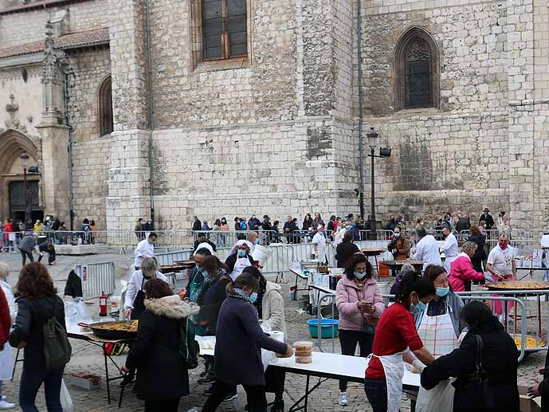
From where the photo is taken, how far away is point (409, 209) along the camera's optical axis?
2458 centimetres

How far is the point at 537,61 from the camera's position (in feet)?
73.0

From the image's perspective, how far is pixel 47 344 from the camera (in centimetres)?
564

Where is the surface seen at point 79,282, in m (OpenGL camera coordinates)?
(-2.75, -1.08, -9.42)

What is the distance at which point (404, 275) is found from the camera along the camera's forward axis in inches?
203

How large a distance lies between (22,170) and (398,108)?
19.6 meters

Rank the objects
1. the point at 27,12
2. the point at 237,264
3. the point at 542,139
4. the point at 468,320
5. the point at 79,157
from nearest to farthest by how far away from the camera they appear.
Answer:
the point at 468,320
the point at 237,264
the point at 542,139
the point at 79,157
the point at 27,12

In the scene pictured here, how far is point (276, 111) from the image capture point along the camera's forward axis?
81.6ft

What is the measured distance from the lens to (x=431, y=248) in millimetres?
12136

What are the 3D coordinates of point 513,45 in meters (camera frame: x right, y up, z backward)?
(8.09, 5.43, -22.46)

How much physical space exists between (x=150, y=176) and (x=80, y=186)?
5.93m

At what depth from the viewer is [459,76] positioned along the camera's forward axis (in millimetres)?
23947

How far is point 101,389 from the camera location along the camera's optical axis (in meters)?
8.18

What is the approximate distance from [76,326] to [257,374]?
3.14m

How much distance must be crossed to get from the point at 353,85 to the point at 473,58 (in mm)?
4523

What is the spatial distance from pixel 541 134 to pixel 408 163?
4821 mm

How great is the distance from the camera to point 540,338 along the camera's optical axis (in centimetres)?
941

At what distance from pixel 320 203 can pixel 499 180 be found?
635cm

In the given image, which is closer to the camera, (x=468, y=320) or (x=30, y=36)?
(x=468, y=320)

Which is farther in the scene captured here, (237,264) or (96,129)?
(96,129)

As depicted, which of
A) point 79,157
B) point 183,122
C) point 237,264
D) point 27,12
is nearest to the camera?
point 237,264

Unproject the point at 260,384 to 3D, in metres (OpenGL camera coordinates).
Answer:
(-0.12, -1.54, -5.65)
